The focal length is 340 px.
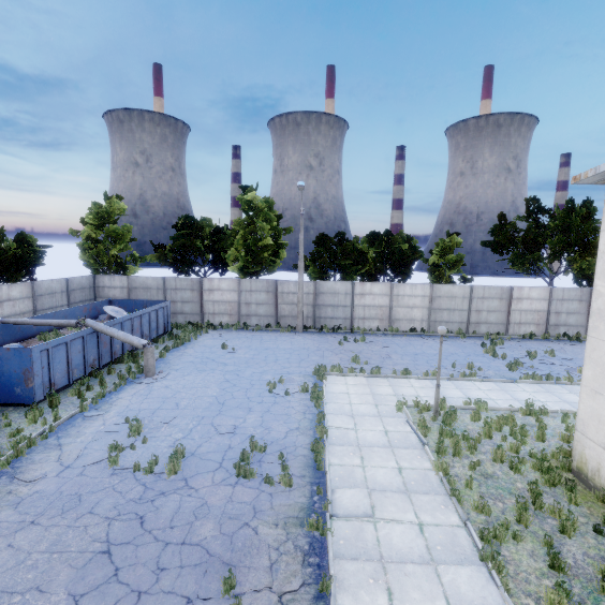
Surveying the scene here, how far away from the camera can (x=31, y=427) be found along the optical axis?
11530mm

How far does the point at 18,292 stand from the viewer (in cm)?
2009

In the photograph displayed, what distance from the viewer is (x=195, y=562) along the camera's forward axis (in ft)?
22.3

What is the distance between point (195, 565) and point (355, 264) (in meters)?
24.8

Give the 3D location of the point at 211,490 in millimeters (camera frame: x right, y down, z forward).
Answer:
(-2271, 4712, 8758)

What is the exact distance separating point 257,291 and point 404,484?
19099 mm

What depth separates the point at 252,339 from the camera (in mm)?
23124

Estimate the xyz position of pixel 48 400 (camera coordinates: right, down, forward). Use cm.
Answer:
(-930, 359, 1273)

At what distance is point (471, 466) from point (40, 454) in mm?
12344

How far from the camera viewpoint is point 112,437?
11.0 metres

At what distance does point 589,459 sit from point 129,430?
1334cm

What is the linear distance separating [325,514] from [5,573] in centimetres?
621

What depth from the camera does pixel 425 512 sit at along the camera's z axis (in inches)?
323

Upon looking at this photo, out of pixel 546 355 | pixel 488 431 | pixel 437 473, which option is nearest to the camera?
pixel 437 473

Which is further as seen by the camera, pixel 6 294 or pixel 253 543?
pixel 6 294

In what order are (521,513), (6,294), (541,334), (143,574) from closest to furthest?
(143,574)
(521,513)
(6,294)
(541,334)

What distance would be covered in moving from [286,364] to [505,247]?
23945 millimetres

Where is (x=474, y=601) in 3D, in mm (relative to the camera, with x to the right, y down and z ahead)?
(3007, 5208, 6136)

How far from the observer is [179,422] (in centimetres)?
1209

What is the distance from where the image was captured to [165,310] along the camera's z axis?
924 inches

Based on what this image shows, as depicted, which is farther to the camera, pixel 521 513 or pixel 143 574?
pixel 521 513

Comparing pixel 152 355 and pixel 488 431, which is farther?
pixel 152 355

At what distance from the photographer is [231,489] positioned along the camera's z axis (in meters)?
8.81
